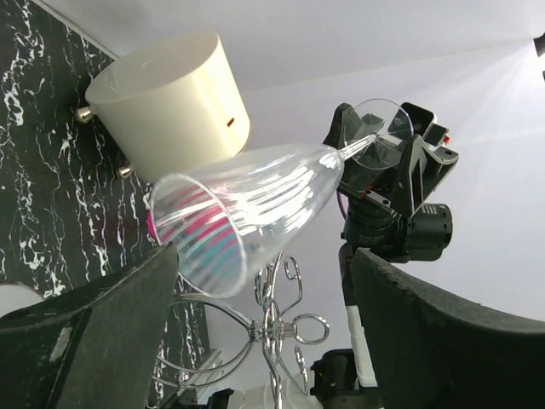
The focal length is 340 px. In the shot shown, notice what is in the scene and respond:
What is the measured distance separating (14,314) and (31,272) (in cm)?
43.2

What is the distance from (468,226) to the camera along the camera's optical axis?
32.62 inches

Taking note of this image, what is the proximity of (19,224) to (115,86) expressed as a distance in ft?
0.821

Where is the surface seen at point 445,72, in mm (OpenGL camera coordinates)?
(470, 351, -866)

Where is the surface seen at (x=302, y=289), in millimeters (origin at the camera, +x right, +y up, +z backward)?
(100, -227, -919)

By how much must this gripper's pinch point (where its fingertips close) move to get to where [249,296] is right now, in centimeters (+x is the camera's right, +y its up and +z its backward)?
(-4.5, -23.6, -80.7)

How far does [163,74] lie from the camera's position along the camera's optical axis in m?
0.503

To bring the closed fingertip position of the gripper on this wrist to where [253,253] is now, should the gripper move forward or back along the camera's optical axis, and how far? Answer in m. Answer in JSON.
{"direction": "back", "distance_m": 0.029}

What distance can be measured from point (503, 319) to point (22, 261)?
1.625 ft

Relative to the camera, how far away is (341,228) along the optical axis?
91.1cm

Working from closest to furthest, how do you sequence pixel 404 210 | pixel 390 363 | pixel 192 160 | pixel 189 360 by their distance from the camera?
pixel 390 363 < pixel 404 210 < pixel 192 160 < pixel 189 360

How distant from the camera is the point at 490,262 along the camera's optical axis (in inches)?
32.23

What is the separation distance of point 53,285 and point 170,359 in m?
0.359

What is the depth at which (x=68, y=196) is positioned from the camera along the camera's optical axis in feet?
1.645

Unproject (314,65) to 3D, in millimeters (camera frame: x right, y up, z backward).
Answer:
(128, 375, -880)

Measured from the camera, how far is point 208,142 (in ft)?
1.796

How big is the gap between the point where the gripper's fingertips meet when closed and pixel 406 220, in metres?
0.295

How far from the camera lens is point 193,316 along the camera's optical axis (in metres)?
0.858

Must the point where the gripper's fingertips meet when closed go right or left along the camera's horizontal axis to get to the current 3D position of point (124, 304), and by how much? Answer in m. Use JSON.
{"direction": "left", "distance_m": 0.037}

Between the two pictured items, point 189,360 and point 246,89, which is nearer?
point 189,360

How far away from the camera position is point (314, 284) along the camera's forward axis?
924mm

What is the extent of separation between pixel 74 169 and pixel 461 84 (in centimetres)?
91.0

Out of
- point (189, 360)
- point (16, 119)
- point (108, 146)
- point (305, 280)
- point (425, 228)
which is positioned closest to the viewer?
point (425, 228)

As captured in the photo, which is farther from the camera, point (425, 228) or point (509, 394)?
point (425, 228)

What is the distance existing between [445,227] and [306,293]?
1.930 ft

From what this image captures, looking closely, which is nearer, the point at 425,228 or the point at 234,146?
the point at 425,228

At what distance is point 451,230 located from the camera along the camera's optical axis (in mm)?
391
